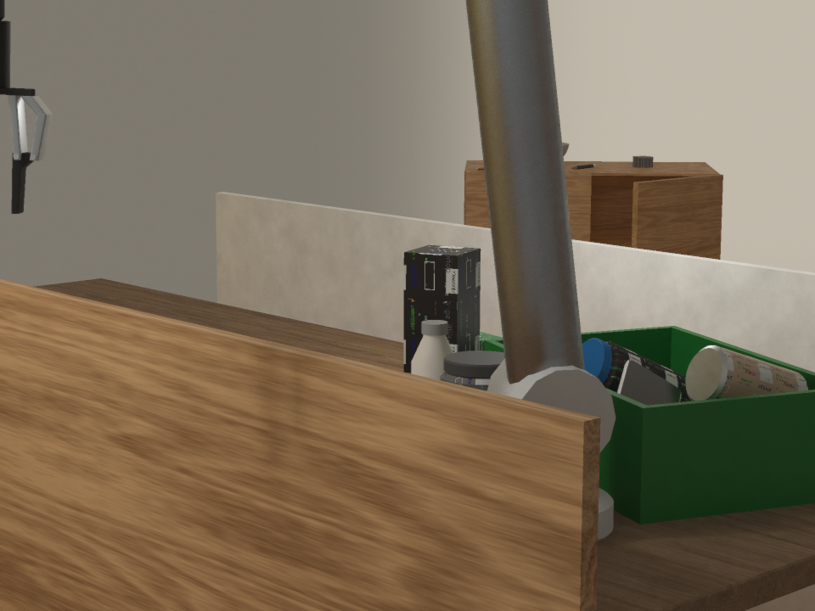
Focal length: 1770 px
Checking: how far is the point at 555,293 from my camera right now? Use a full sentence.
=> The estimated depth of the point at 555,293 from the camera is 1.68 meters.
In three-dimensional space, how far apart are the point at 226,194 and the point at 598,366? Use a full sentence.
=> As the crow flies, the point at 226,194 to the point at 598,366 is 1.57 meters.
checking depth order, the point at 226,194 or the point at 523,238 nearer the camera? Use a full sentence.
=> Between the point at 226,194 and the point at 523,238, the one more in the foreground is the point at 523,238.
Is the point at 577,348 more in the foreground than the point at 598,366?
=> yes
